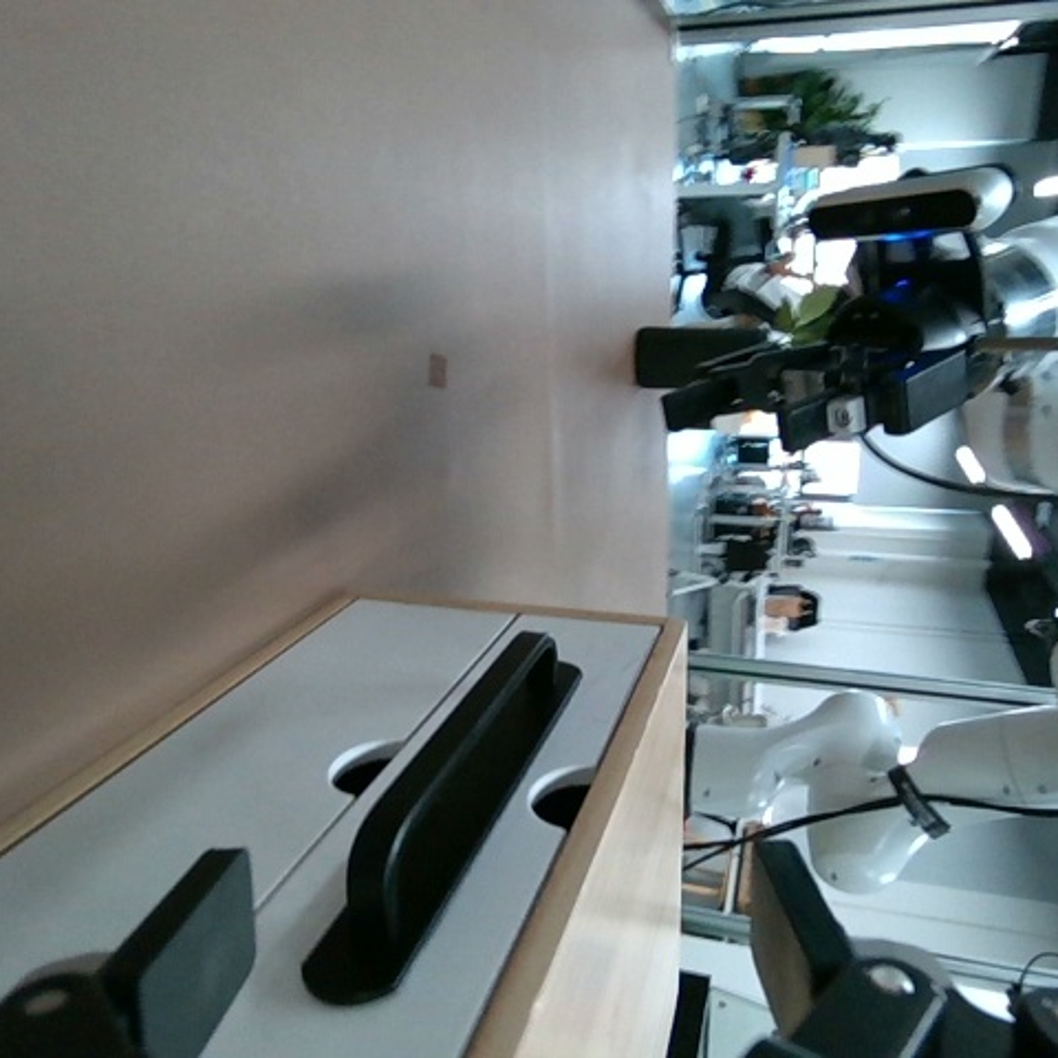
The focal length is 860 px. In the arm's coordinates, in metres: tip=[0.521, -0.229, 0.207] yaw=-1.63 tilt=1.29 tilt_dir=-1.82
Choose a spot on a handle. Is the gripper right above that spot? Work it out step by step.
Handle: at (455, 805)
Spot straight below the gripper: left of the image
Error right in the image: about 0.107 m
Error up in the image: about -0.065 m
Image right, in the arm's axes = (cos(yaw), sin(yaw)) = (cos(-1.63), sin(-1.63)) = (-0.059, -0.998)
Image up, in the arm's axes = (-sin(yaw), cos(yaw)) = (0.998, -0.059)
Move = error right * image right + error up * image up = 0.107 * (-0.059, -0.998) + (-0.065) * (0.998, -0.059) = (-0.071, -0.103) m
Target = tip + move = (0.521, -0.229) + (-0.071, -0.103) = (0.450, -0.332) m
Distance to move = sqrt((-0.071)^2 + (-0.103)^2) = 0.125 m
Lined up (within 0.02 m)? 0.125 >= 0.02, so no
